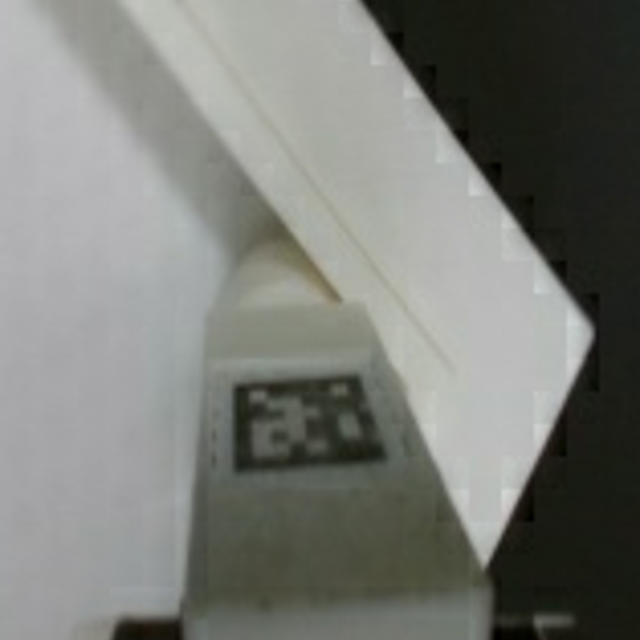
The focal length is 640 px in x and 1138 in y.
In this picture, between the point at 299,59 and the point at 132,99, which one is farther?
the point at 132,99

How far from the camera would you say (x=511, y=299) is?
0.435ft

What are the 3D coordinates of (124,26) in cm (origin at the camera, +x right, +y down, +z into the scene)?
(-4.5, -3.8, 14.5)

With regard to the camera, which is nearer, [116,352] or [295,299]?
[295,299]

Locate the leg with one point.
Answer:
(328, 483)

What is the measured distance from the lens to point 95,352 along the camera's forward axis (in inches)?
6.08

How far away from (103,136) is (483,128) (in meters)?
0.089

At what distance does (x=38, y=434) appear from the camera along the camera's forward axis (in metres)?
0.156

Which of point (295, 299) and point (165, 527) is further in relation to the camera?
point (165, 527)

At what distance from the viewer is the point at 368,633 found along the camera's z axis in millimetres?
62

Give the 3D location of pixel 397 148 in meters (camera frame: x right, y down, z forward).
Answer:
(0.015, -0.019, 0.127)

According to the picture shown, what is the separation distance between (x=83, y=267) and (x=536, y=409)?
0.104 meters

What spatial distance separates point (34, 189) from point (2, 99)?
0.013 meters

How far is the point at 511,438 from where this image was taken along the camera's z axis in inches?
5.38

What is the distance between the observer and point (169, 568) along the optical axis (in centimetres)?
16.3

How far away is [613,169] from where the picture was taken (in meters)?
0.159

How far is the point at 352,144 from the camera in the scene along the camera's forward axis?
0.413ft

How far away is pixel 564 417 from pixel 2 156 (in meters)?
0.142
